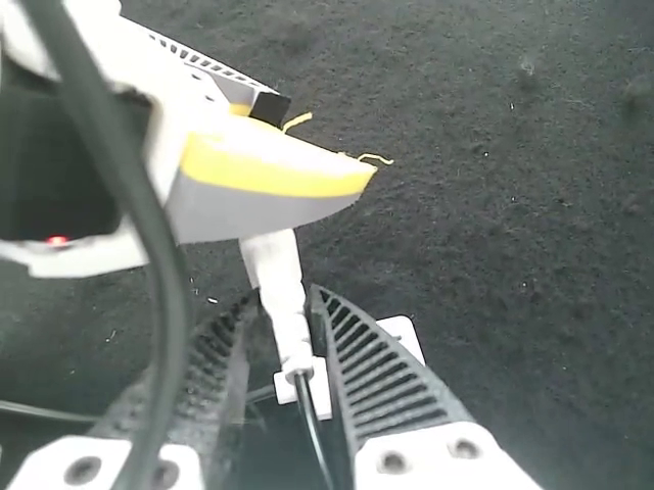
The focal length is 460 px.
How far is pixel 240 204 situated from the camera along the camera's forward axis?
9.9 cm

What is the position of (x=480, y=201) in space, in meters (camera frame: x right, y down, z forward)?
(0.078, -0.018, 0.228)

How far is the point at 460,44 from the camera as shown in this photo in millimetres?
282

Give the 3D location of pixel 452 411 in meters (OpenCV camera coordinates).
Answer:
(0.024, 0.031, 0.084)

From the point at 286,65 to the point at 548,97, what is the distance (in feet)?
0.49

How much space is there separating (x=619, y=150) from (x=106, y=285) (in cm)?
26.3

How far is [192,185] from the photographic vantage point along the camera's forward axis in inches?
3.59

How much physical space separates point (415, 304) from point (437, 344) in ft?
0.06

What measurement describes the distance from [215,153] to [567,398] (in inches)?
6.75

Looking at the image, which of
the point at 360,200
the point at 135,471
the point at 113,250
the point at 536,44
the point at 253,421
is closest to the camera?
the point at 135,471

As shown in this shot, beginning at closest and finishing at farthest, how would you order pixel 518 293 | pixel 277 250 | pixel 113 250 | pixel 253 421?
pixel 113 250
pixel 277 250
pixel 253 421
pixel 518 293

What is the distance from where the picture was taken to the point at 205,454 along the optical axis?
0.08m

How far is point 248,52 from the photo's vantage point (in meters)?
0.28

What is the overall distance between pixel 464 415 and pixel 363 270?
13.0 centimetres

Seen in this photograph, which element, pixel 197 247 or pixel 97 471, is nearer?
pixel 97 471

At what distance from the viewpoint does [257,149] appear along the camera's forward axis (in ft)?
0.32

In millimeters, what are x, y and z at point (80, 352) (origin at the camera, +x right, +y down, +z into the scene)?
(-100, 48, 194)

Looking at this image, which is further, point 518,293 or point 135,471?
point 518,293

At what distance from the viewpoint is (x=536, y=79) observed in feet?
0.88

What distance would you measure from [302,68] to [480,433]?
235mm

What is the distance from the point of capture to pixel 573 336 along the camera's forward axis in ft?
0.65

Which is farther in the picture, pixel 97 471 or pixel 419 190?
pixel 419 190

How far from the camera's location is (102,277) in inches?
8.24
